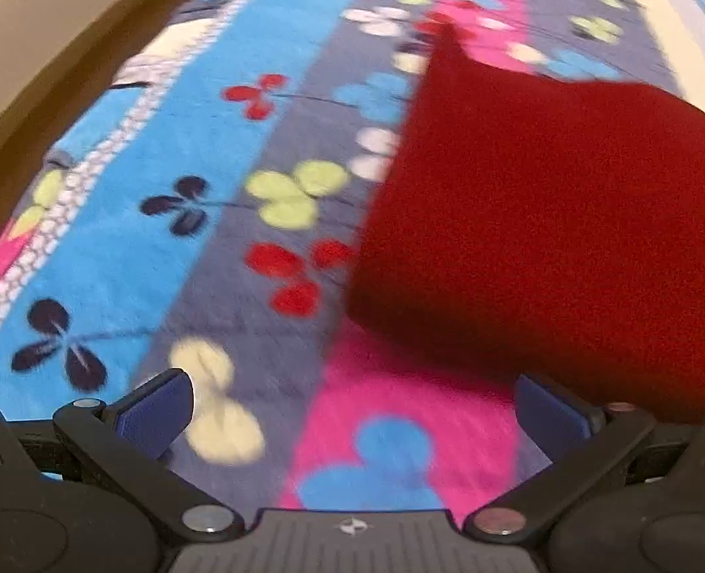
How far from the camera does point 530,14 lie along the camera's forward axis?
528 millimetres

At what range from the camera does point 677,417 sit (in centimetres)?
23.6

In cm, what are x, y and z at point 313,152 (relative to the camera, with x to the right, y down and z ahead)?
(-2.9, -9.9, 35.7)

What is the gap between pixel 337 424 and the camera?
25.2 cm

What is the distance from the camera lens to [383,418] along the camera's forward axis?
256 millimetres

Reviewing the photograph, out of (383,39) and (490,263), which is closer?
(490,263)

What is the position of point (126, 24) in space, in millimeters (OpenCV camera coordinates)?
(-752, -849, 1347)

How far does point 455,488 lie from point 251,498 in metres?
0.104

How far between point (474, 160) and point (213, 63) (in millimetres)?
274

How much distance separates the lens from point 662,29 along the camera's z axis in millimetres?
564

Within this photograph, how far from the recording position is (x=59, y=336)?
263 millimetres

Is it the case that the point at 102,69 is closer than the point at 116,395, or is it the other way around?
the point at 116,395

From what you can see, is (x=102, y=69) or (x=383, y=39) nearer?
(x=383, y=39)

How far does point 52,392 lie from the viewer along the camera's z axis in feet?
0.806

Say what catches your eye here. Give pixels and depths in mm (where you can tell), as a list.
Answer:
- dark red folded cloth [603, 222]
- striped flowered blanket [212, 156]: 349 mm

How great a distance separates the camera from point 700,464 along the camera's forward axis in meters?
0.068

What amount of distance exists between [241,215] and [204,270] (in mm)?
48

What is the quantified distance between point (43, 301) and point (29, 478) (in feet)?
0.861
